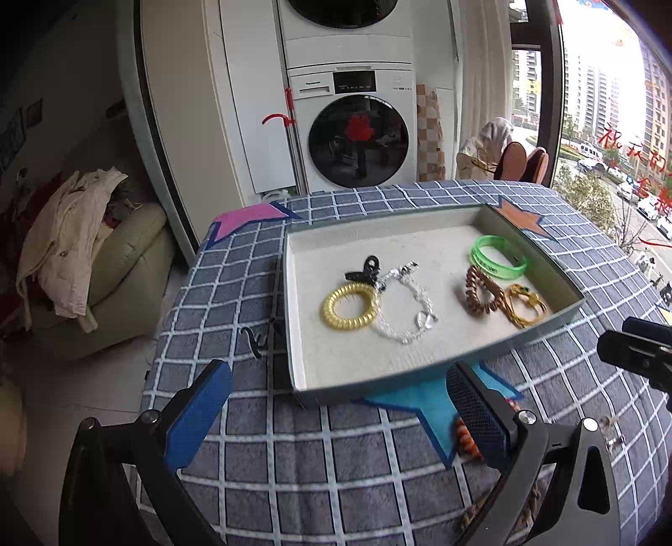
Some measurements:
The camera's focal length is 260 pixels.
camera to the point at (144, 271) distance pls
Answer in mm. Roughly is fine.
=> approx. 712 millimeters
So is the point at (333, 139) further from the camera than 2000 millimeters, would you say? (yes/no)
=> no
I'm trying to tell which is farther from the camera, the point at (221, 423) or the point at (352, 185).
=> the point at (352, 185)
